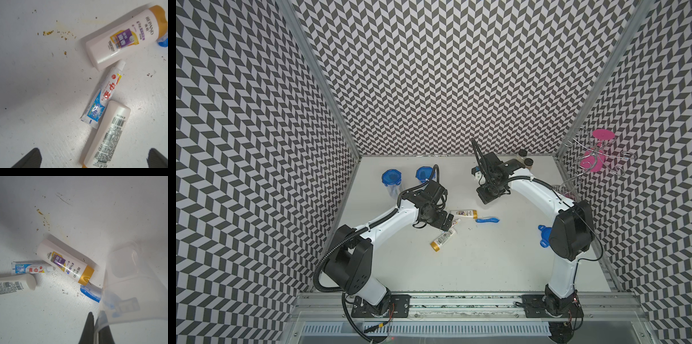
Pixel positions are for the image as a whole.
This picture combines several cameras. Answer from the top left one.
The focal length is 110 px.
- How far away along the pointing direction is the barcode-up tube located at (106,140) from the gripper fingertips, in mm?
- 52 mm
- Hey, is the hand aimed at the barcode-up tube located at (106,140) to within about 30 mm?
- no
